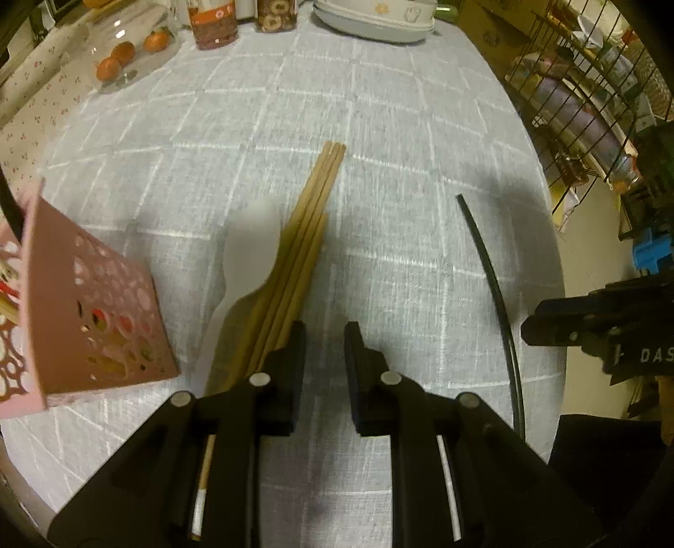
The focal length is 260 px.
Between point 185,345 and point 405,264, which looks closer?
point 185,345

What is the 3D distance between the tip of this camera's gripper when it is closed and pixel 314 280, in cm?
3.1

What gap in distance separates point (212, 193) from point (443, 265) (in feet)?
0.514

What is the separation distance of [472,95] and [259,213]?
0.910 ft

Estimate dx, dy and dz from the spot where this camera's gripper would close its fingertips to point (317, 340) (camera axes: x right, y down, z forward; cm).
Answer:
(-0.4, 0.5, 0.5)

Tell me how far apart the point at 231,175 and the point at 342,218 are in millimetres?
81

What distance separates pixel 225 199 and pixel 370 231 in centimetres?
9.4

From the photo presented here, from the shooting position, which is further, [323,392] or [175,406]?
[323,392]

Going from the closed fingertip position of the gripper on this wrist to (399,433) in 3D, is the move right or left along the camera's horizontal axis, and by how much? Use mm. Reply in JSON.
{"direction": "right", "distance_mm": 20}

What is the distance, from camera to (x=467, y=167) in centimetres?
18.1

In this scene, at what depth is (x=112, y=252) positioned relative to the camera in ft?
0.318

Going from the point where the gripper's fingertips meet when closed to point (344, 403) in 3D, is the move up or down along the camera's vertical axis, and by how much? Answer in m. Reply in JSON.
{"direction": "down", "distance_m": 0.040}

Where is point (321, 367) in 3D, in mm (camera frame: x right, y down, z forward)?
(-2, 54, 131)

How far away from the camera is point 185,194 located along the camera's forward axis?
0.153 metres

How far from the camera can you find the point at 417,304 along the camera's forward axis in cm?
14.5

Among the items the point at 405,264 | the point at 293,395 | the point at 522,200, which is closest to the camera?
the point at 293,395

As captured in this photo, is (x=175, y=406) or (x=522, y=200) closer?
(x=175, y=406)

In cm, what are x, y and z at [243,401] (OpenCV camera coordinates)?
(-2.4, 4.0, 6.7)

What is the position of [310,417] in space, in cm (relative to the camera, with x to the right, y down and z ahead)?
(-0.8, 8.2, 12.3)

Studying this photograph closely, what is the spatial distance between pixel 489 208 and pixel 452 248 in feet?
0.189

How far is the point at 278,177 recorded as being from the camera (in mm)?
162

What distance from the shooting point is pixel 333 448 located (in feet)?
0.388

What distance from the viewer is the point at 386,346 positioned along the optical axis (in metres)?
0.137

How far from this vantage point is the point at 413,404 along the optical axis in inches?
2.58

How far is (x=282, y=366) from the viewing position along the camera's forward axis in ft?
0.288

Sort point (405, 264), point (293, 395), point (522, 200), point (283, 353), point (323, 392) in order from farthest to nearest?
1. point (522, 200)
2. point (405, 264)
3. point (323, 392)
4. point (283, 353)
5. point (293, 395)

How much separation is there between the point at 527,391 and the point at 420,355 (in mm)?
104
